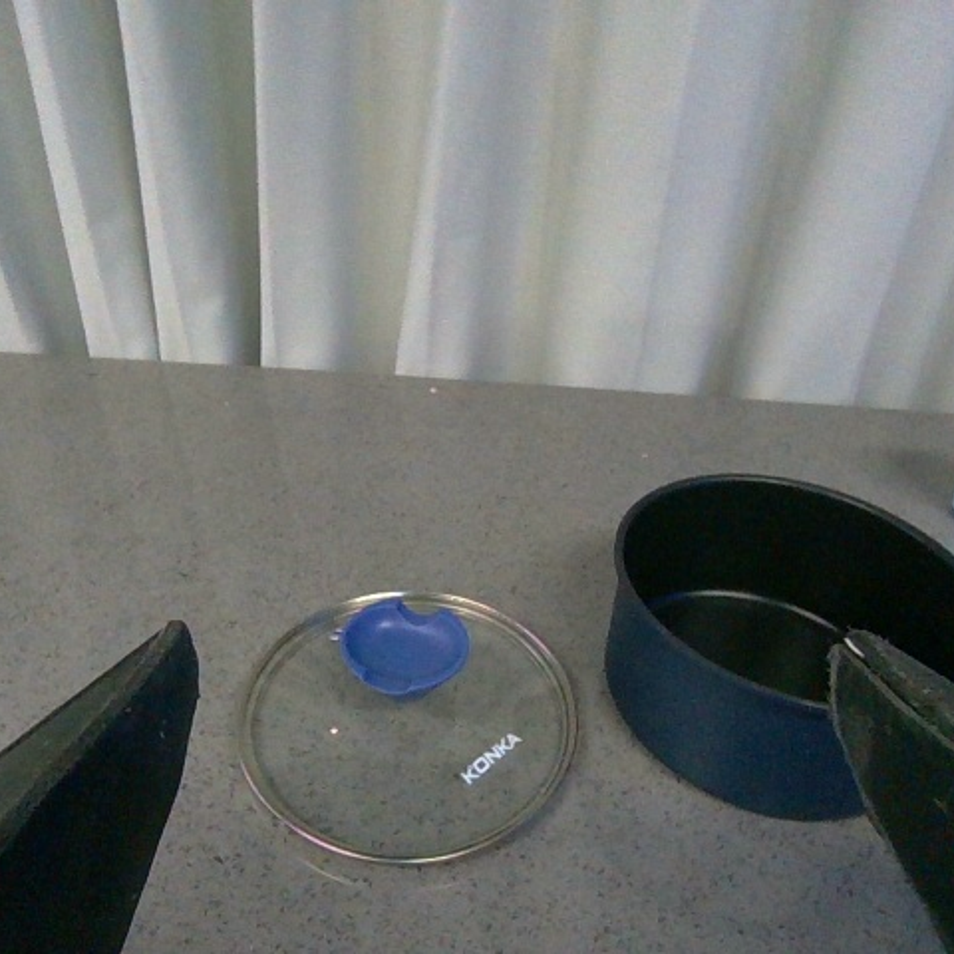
### Tell me the sideways offset of the uncovered pot at pixel (736, 698) relative to the end effector. Use m. No need to be exact.
0.11 metres right

### Tell me the sideways offset of the lid at pixel (406, 724) relative to the end effector. Use m. No need to be exact.
0.02 metres left

### The lid at pixel (406, 724) — depth, in m? No need to be exact.
0.40 metres

### How far ahead of the fingertips, in the direction they point, is the uncovered pot at pixel (736, 698), in m? No need to be exact.
0.16 metres

### How much up-down offset separates the uncovered pot at pixel (736, 698) from the TCP's approach line in the tool frame, in m? No need to be exact.
0.17 metres down

